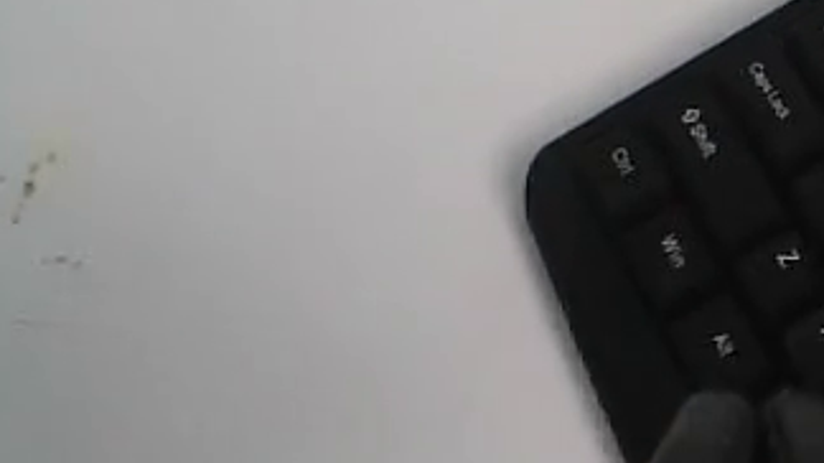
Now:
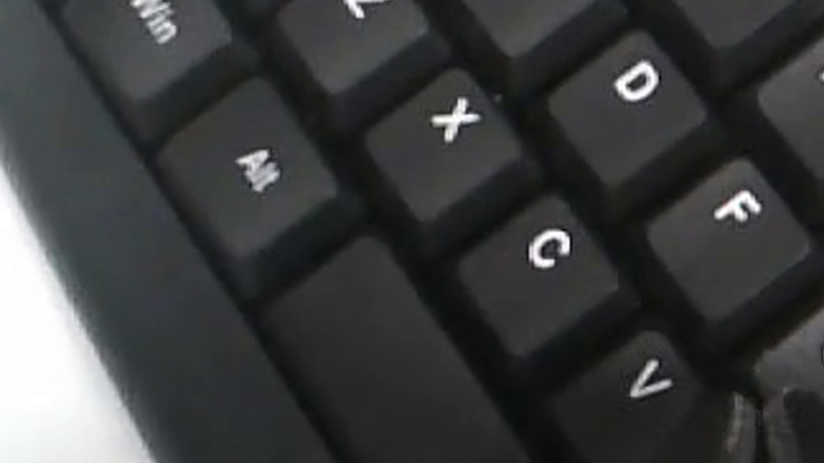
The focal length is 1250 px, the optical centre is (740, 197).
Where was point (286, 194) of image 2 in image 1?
[738, 362]
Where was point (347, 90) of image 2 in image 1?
[775, 309]
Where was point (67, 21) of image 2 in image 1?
[620, 247]
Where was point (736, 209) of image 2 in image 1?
out of view
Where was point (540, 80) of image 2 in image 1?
out of view
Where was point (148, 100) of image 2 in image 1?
[664, 302]
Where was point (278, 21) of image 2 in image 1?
[739, 265]
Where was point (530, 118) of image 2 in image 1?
out of view
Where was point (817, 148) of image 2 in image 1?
out of view
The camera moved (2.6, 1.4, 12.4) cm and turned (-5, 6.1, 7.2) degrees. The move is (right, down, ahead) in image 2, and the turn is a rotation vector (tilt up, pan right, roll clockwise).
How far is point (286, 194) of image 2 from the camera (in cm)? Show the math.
Same point in image 1: (738, 362)
Lens distortion: small
Without the rotation = (738, 362) rotated by (5, -6.1, -7.2) degrees = (619, 260)
Disparity in x = 619 - 286 = 333 px
Pixels from centre = 619 - 740 = -121 px
Depth = (focal length · move right - pixels from centre · move ahead) / disparity = (1250 · 2.6 - (-121) · 12.4) / 333 = (3250 - (-1500.4)) / 333 = 4750.4 / 333 = 14.3 cm
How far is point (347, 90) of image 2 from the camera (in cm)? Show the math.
Same point in image 1: (775, 309)
Lens distortion: small
Without the rotation = (775, 309) rotated by (5, -6.1, -7.2) degrees = (649, 203)
Disparity in x = 649 - 347 = 302 px
Pixels from centre = 649 - 740 = -91 px
Depth = (focal length · move right - pixels from centre · move ahead) / disparity = (1250 · 2.6 - (-91) · 12.4) / 302 = (3250 - (-1128.4)) / 302 = 4378.4 / 302 = 14.5 cm
